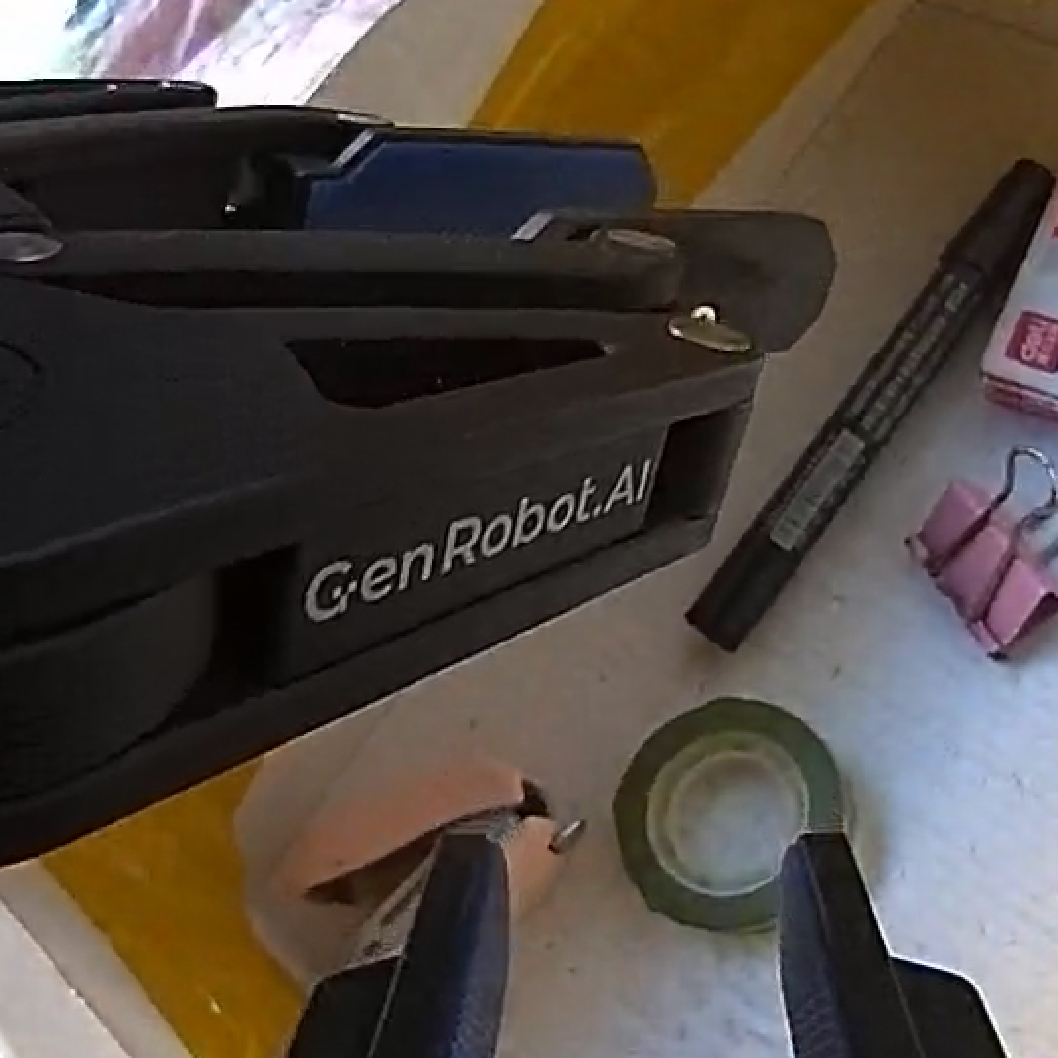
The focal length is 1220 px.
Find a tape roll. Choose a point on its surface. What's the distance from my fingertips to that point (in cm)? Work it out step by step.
Where the fingertips would meet: at (638, 890), depth ~ 12.9 cm
Tape roll: at (737, 766), depth ~ 24.8 cm
Ahead = object depth - fingertip depth = 24.8 - 12.9 = 11.9 cm
Right of the fingertips ~ 2.1 cm
Down from the fingertips ~ 0.7 cm
Total distance = sqrt(ahead**2 + right**2 + down**2) = sqrt(11.9**2 + 2.1**2 + 0.7**2) = 12.1 cm
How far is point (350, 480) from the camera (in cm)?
6.7
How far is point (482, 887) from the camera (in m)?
0.108
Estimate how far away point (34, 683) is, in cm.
5.6
